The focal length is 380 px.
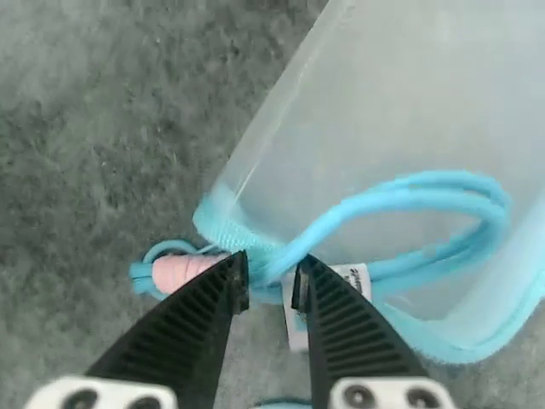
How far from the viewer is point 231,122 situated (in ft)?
0.465

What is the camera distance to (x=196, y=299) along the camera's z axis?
10.5cm

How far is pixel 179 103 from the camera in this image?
0.139 m

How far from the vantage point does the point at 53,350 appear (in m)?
0.150

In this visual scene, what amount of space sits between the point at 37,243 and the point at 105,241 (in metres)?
0.024

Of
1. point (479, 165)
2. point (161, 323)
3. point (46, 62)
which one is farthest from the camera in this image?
point (479, 165)

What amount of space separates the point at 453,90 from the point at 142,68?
11.5 cm

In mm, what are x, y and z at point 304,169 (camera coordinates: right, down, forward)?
(9, -13, 147)

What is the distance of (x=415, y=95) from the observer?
0.480ft

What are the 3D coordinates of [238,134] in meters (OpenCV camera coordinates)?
(-0.016, -0.026, 0.143)

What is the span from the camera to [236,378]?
6.27 inches

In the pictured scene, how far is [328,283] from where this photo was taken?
0.115 m

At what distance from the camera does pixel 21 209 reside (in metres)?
0.140

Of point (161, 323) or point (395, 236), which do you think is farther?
point (395, 236)

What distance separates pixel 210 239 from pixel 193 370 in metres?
0.065

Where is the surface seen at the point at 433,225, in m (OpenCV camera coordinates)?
(0.061, 0.008, 0.155)

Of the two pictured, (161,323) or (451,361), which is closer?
(161,323)

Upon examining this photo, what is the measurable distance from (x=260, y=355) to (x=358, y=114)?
0.342 ft

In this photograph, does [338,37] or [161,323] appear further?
[338,37]

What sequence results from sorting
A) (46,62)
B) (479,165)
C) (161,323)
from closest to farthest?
(161,323)
(46,62)
(479,165)

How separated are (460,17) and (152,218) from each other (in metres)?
0.137

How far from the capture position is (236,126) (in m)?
0.142

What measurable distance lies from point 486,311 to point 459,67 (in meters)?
0.101
